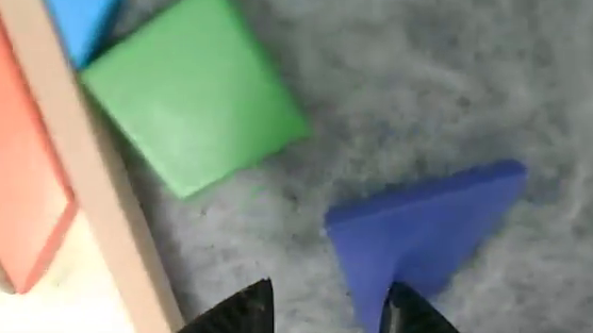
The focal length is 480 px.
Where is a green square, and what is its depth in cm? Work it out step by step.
Pixel: (194, 85)
Endpoints: (145, 24), (241, 167)
Apparent span = sqrt((241 - 145)**2 + (167 - 24)**2) = 172 px
Actual span ~ 3.5 cm
Depth = focal length * actual span / apparent span = 480 * 3.5 / 172 = 9.8 cm
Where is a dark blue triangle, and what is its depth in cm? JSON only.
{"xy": [430, 231], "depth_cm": 11.9}
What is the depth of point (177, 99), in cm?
10.3
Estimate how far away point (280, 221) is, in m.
0.126
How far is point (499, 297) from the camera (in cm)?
13.4
